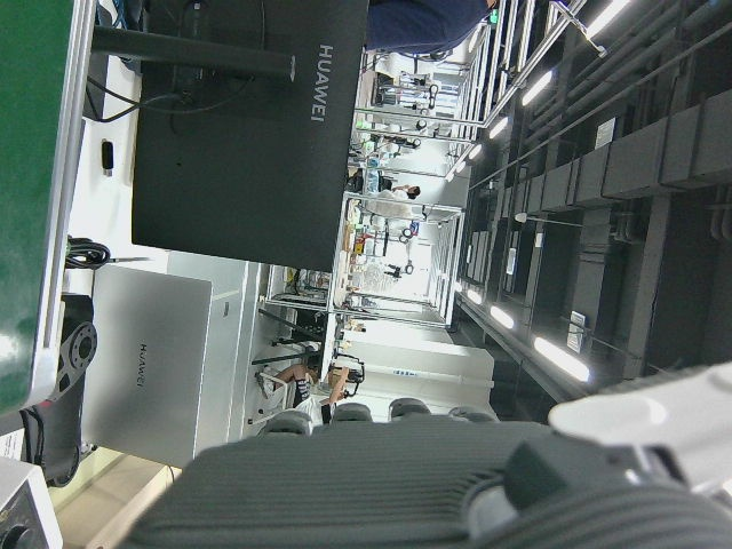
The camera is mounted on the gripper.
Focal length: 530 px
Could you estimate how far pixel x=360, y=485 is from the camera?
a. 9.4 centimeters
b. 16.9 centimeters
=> a.
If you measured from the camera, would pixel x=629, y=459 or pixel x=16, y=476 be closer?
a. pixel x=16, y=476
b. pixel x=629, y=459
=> b.
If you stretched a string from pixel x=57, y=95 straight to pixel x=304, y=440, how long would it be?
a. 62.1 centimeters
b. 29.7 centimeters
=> b.
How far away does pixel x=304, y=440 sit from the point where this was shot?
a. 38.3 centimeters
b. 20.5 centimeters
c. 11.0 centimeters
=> c.
